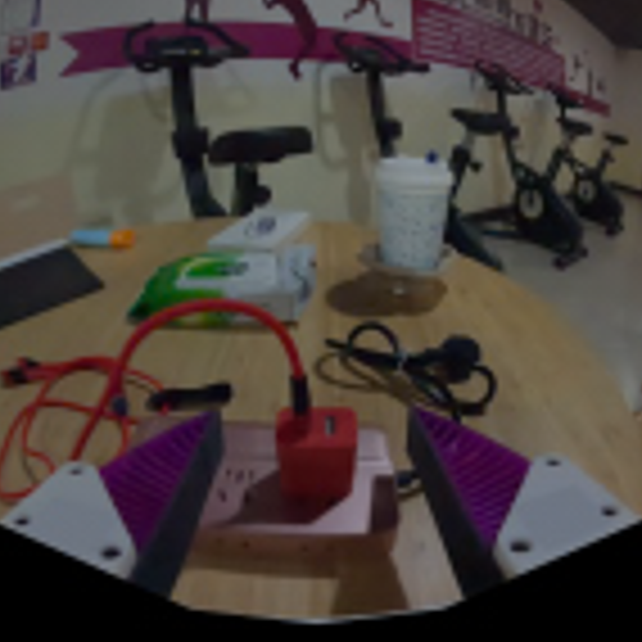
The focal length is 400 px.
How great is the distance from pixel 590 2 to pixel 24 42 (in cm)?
551.5

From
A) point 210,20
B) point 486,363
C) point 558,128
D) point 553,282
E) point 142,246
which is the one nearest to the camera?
point 486,363

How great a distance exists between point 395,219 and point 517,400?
0.745 feet

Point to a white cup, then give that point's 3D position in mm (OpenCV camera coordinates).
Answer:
(413, 210), at (98, -114, 396)

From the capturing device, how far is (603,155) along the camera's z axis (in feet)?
9.69

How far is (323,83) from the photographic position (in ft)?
6.53

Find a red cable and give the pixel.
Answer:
(101, 413)

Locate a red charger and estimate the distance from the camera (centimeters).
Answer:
(314, 454), 17.3 centimeters

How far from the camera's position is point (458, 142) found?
8.950 ft

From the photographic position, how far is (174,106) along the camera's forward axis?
135.8 cm

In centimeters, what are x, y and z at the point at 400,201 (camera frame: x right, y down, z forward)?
(8.4, -12.4, 39.5)

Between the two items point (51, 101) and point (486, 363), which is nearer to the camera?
point (486, 363)

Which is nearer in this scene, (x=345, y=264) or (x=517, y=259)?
(x=345, y=264)

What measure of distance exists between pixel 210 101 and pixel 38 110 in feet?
2.96

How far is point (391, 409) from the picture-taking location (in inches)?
11.75

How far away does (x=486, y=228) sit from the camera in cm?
308.7

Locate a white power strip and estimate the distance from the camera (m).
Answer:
(278, 535), 0.175 m

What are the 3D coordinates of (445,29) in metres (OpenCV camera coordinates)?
(0.936, -2.090, 2.203)

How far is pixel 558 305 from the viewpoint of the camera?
2.02m

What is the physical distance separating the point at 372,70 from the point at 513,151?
152.3 cm

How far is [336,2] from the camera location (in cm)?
175.8
